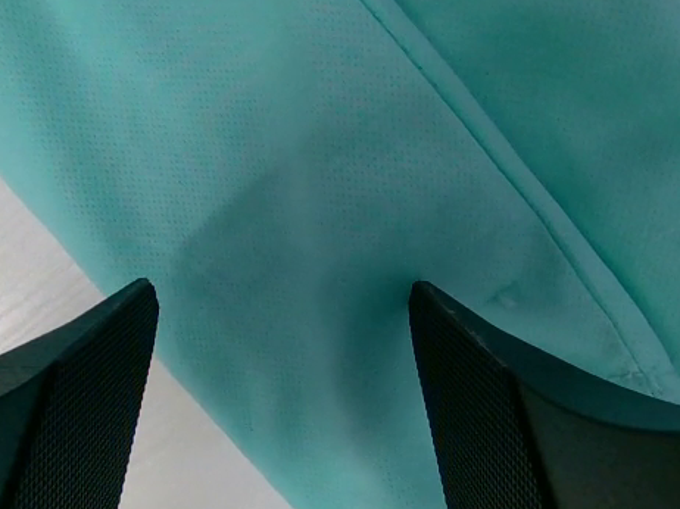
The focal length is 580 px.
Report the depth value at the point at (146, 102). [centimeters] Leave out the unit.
14.9
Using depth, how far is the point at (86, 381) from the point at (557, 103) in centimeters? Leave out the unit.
12.5
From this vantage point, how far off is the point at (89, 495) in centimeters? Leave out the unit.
9.8
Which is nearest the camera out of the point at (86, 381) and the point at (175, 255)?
point at (86, 381)
